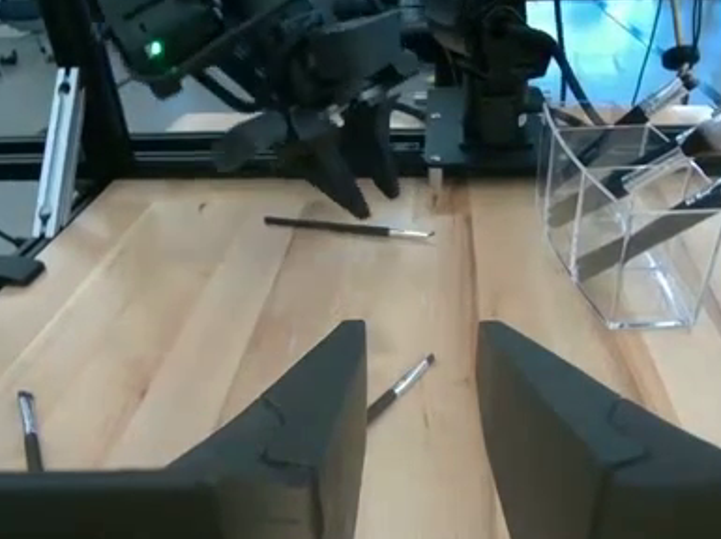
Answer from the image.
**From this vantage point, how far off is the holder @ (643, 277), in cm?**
39.6 cm

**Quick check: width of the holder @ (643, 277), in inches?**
5.0 in

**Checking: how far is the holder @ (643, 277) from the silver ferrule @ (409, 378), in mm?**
179 mm

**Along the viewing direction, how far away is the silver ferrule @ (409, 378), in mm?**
327 mm

